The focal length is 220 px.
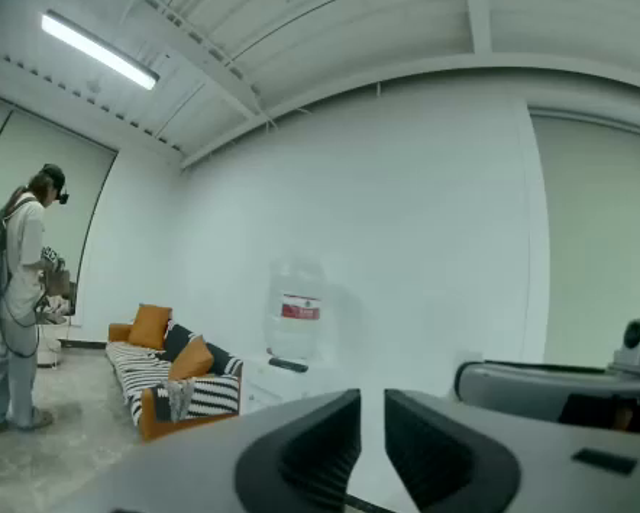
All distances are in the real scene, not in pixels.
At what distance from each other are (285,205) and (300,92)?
102.9cm

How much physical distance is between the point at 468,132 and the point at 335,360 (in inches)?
57.10

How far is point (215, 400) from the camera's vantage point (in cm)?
113.1

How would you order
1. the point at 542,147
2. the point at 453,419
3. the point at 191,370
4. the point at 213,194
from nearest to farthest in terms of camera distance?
the point at 453,419, the point at 542,147, the point at 191,370, the point at 213,194

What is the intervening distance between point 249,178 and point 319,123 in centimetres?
79.0

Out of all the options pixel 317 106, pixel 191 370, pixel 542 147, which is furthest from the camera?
pixel 317 106

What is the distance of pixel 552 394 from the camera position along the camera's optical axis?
3.9 cm

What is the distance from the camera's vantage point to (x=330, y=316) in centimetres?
113.6

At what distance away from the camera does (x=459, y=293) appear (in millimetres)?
800

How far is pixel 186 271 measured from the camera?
2.35m

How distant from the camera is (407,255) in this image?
987 millimetres

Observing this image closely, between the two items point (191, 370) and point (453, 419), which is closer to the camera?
point (453, 419)

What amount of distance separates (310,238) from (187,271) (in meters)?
1.69

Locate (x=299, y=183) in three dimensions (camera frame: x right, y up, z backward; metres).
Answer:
(-0.161, 0.528, -1.606)

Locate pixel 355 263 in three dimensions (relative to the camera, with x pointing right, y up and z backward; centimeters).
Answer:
(18.3, -3.3, -114.2)

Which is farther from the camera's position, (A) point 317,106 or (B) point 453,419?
(A) point 317,106

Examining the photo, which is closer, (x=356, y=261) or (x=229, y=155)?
(x=356, y=261)

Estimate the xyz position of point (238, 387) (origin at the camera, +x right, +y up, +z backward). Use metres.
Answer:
(-0.561, -0.814, -1.276)

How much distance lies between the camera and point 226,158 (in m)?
2.54

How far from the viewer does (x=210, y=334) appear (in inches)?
70.38

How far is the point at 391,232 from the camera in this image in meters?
1.07

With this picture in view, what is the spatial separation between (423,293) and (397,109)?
4.104 feet

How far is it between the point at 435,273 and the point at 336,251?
0.55 metres
